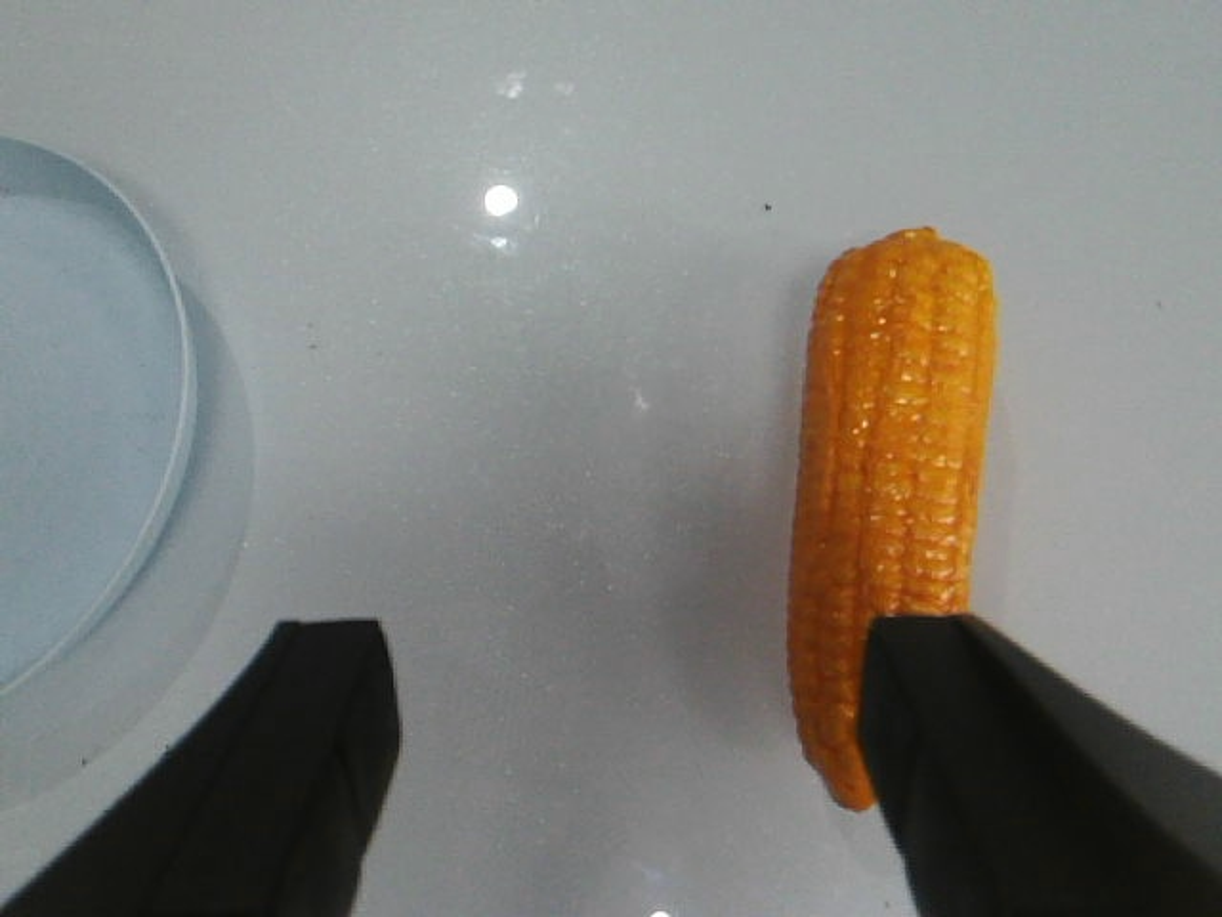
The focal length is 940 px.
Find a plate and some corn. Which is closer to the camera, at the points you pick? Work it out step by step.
Plate: pixel (96, 335), depth ≈ 29.1 cm
Corn: pixel (902, 352), depth ≈ 21.7 cm
Comparison: 21.7 < 29.1
Answer: corn
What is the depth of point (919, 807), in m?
0.093
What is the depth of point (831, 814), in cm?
23.3
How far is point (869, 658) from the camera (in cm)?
10.8
